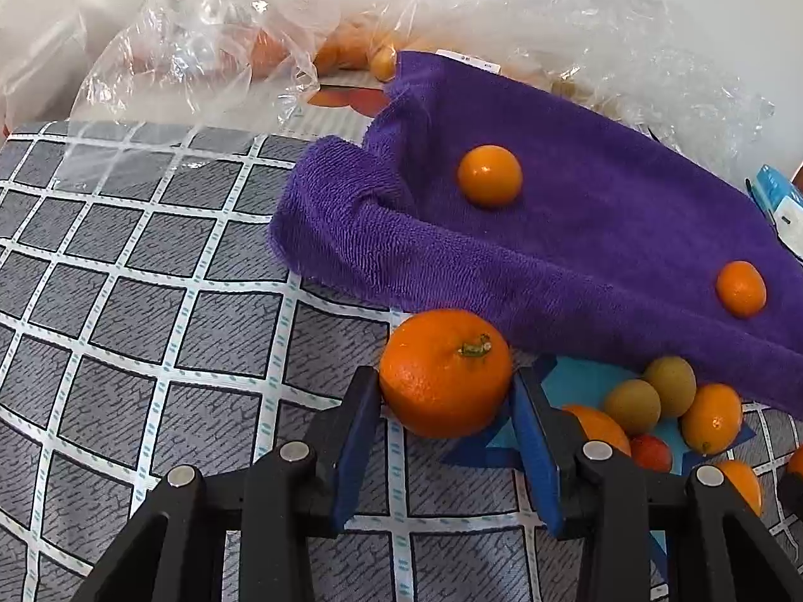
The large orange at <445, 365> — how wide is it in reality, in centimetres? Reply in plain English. The real-world width of the large orange at <445, 365> is close to 3.8 cm.
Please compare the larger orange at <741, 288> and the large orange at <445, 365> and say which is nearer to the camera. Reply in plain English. In the comparison between the larger orange at <741, 288> and the large orange at <445, 365>, the closer to the camera is the large orange.
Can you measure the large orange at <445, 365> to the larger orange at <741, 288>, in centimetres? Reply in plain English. The real-world distance between the large orange at <445, 365> and the larger orange at <741, 288> is approximately 21.2 cm.
